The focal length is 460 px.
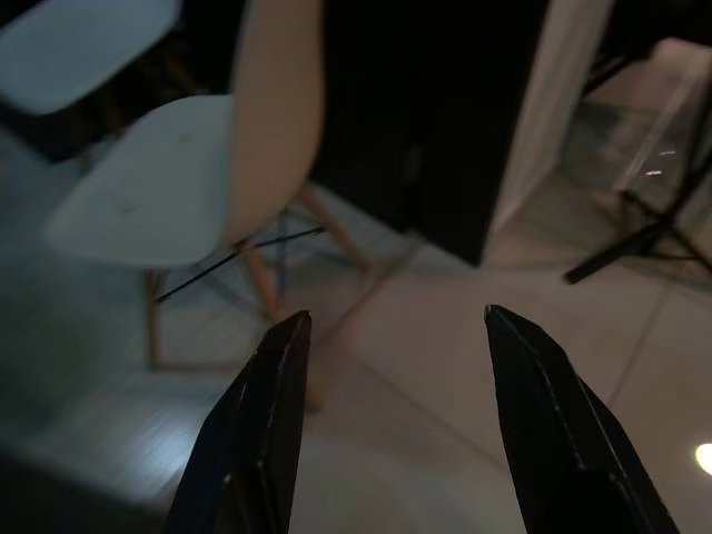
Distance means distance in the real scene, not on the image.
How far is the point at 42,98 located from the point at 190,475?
3.504ft

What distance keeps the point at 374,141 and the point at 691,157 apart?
0.588 meters

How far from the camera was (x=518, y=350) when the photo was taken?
90mm

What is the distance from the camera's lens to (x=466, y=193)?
0.862m

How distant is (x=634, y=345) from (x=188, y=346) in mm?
883

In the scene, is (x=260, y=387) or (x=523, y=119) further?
(x=523, y=119)

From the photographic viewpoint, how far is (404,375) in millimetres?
872

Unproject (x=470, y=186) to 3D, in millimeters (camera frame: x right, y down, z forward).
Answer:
(206, -149, 853)

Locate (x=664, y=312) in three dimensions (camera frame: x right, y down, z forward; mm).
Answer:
(625, 95, 929)

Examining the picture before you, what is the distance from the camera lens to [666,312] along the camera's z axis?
92.9 centimetres

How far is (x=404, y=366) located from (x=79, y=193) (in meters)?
0.673

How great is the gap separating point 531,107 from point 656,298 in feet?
1.638

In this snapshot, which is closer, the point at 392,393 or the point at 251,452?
the point at 251,452

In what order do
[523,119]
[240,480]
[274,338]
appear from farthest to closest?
1. [523,119]
2. [274,338]
3. [240,480]

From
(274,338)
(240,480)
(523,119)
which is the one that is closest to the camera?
(240,480)

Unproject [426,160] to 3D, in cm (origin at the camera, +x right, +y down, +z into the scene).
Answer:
(12.5, -19.8, 86.0)

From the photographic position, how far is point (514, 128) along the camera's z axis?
77.8cm

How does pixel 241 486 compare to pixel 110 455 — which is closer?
pixel 241 486

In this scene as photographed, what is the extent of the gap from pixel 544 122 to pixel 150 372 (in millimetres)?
905

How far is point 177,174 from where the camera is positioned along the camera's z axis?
31.35 inches

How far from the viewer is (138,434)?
2.687 feet

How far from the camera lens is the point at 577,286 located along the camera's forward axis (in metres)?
0.968

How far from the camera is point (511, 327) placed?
0.095 m
